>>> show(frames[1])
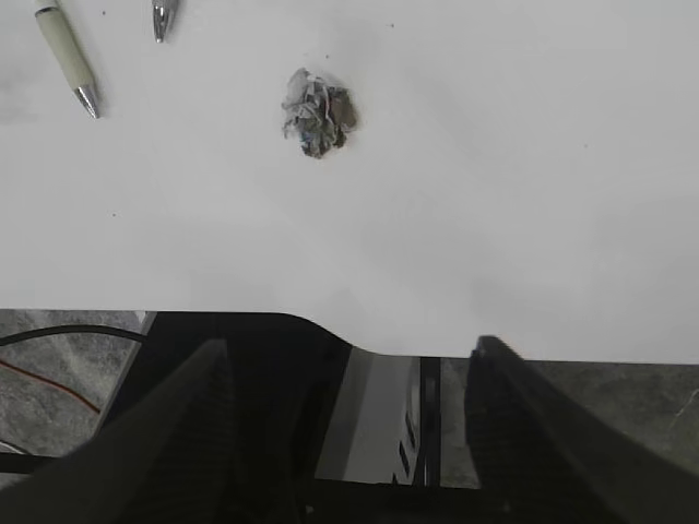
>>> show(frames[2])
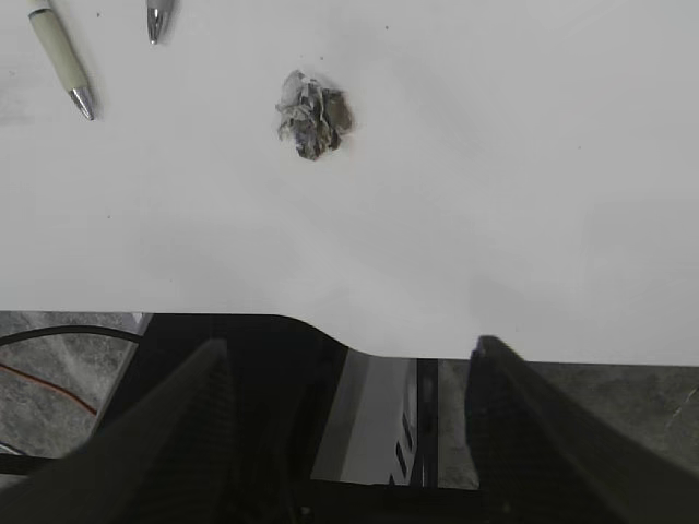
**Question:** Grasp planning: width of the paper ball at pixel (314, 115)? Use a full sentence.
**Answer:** The true width of the paper ball at pixel (314, 115) is 1.5 inches.

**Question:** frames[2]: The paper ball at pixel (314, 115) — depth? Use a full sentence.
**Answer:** The distance between the camera and the paper ball at pixel (314, 115) comes out to 9.6 inches.

